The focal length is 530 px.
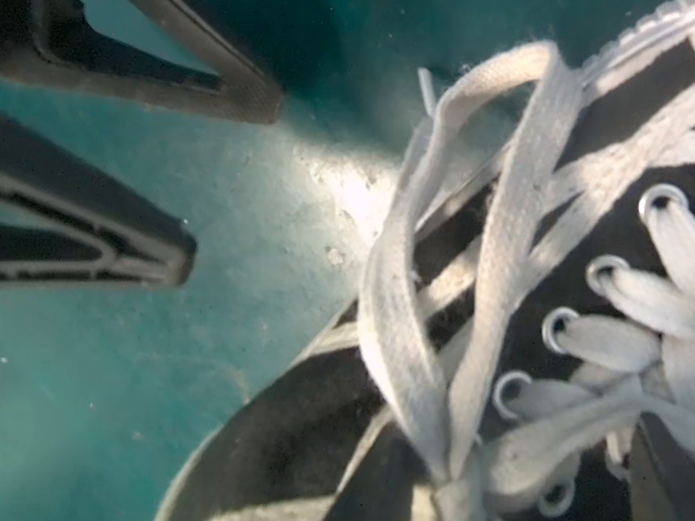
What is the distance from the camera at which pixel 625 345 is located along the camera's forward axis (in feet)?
0.288

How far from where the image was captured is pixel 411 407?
0.094 metres

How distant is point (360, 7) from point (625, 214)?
100 mm

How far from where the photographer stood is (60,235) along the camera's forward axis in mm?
123

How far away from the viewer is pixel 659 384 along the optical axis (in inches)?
3.34

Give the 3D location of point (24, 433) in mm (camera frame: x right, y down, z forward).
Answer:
(-123, 60, 286)

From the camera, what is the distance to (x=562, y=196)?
9.0cm

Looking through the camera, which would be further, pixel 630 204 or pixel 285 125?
pixel 285 125

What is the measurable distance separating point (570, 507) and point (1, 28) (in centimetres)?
16.9

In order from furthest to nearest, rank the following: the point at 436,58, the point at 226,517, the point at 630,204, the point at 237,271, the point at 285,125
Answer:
1. the point at 237,271
2. the point at 285,125
3. the point at 436,58
4. the point at 226,517
5. the point at 630,204

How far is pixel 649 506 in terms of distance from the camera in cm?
8.2

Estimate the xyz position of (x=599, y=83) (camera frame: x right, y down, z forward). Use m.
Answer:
(0.046, -0.030, 0.089)

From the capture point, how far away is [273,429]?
0.115 meters

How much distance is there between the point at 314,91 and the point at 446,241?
0.082 meters

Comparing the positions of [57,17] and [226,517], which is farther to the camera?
[57,17]

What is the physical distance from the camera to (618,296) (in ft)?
0.290

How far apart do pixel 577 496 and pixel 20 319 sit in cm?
23.8

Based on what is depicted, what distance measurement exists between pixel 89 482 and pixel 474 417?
0.711 ft

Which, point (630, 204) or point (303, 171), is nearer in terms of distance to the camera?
point (630, 204)

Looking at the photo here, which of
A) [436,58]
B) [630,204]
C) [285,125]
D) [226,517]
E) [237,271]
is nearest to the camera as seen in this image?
[630,204]

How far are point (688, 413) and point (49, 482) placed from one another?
268 mm

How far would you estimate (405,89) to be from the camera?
0.149 m

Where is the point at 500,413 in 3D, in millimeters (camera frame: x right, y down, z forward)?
(28, 26, 100)
